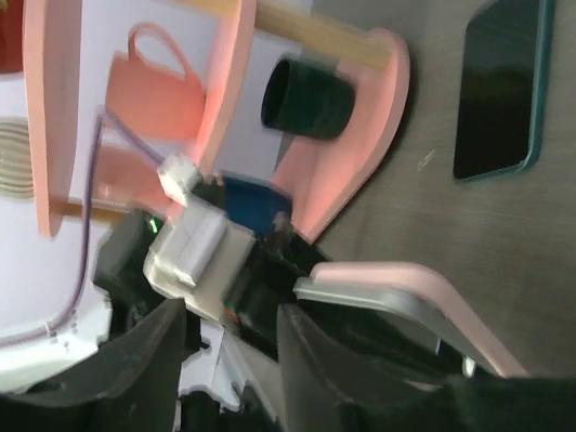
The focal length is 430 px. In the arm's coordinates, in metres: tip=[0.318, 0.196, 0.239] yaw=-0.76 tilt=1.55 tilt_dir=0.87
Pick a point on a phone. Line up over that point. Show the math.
Phone: pixel (509, 33)
Going straight down, the gripper lands at: (458, 355)
Gap right in the picture ≈ 0.056 m
Gap up in the picture ≈ 0.253 m
Picture right, in the arm's axes = (cos(yaw), sin(yaw)) = (cos(-0.76), sin(-0.76)) = (0.725, -0.689)
Picture up, in the arm's axes = (-sin(yaw), cos(yaw)) = (0.689, 0.725)
Move = gap right · picture right + gap up · picture up = 0.056 · (0.725, -0.689) + 0.253 · (0.689, 0.725) = (0.215, 0.145) m
Target = tip + move = (0.318, 0.196) + (0.215, 0.145) = (0.533, 0.341) m
Distance to move = √(0.215² + 0.145²) = 0.259 m
Lined up before the move (within 0.02 m)? 0.259 ≥ 0.02, so no
